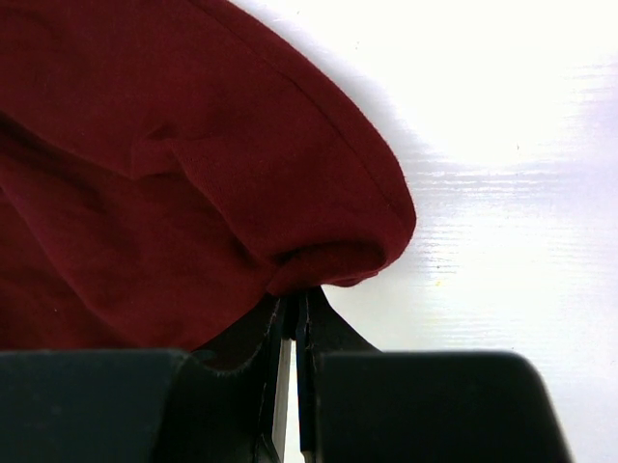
Distance of the table at [386, 313] from the lens? I need it in centimetres. Answer in JSON.
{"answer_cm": 18.8}
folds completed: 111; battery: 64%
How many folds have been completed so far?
So far, 111 folds have been completed.
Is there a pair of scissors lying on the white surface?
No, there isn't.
Roughly how far is the table at [386, 313] from the maroon t-shirt at [194, 174] in the actual scene? I need it in centimetres. Answer in JSON.
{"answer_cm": 11.1}
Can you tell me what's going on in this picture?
A black gripper is at the edge of a folded dark red cloth lying on a white surface.
Please report the distance between the lens and the spot at [266, 66]. I need it in centimetres. Answer in JSON.
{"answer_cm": 14.4}
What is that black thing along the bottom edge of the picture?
The gripper's jaws.
Could you tell me how far apart the spot at [599, 192] and the spot at [576, 131] really are? I need it in centimetres. Answer in JSON.
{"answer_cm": 2.8}
